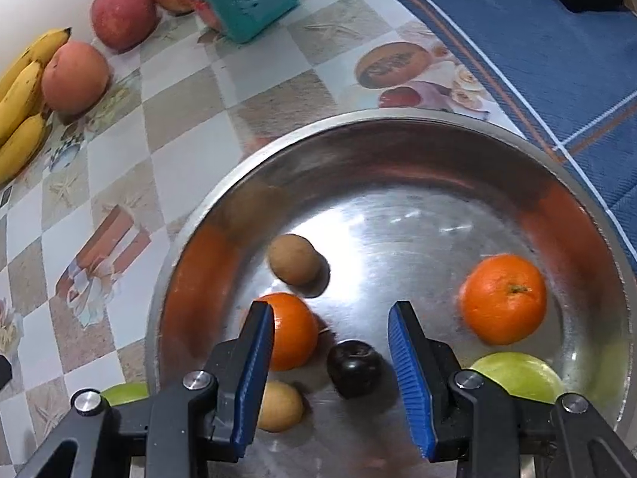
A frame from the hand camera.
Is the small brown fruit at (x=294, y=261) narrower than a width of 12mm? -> No.
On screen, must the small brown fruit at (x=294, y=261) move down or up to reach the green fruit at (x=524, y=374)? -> Down.
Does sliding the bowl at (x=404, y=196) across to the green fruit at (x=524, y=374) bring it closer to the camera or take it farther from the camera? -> Closer.
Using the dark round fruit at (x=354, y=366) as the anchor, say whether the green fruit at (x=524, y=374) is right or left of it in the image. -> Right.
